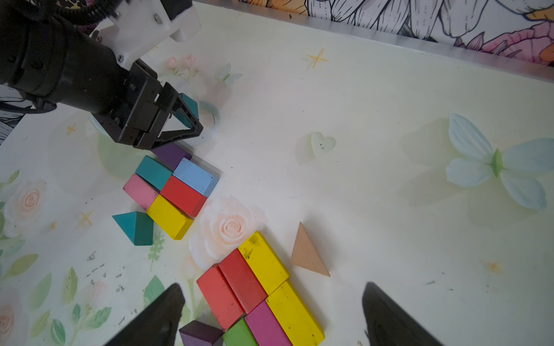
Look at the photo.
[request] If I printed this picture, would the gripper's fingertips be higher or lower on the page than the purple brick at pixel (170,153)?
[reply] Lower.
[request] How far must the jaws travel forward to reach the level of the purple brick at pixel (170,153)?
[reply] 0.206 m forward.
